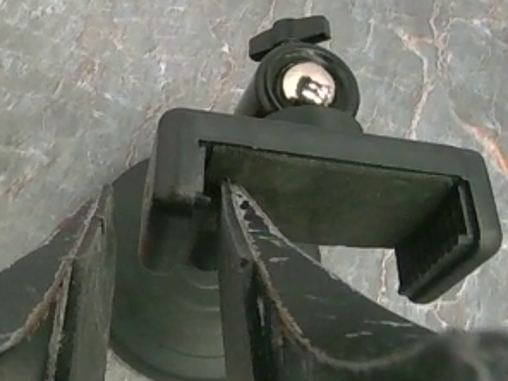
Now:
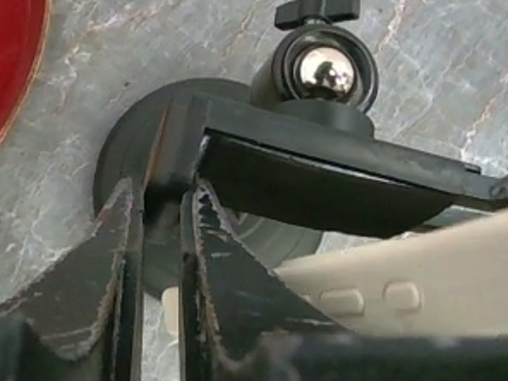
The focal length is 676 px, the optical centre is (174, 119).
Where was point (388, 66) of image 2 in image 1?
hidden
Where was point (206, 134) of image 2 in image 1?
moved
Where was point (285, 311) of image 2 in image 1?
on the gripper
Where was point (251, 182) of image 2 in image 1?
moved
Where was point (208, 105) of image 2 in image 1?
moved
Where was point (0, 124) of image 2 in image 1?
out of view
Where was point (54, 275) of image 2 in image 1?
on the gripper
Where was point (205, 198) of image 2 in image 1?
on the gripper
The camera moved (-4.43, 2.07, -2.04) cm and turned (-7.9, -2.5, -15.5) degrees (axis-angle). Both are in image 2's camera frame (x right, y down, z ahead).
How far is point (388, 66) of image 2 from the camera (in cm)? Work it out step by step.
Same point in image 1: hidden, so can't triangulate
Depth ≈ 36.9 cm
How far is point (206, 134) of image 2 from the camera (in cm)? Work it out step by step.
Same point in image 1: it moved, so can't triangulate
Depth ≈ 13.7 cm
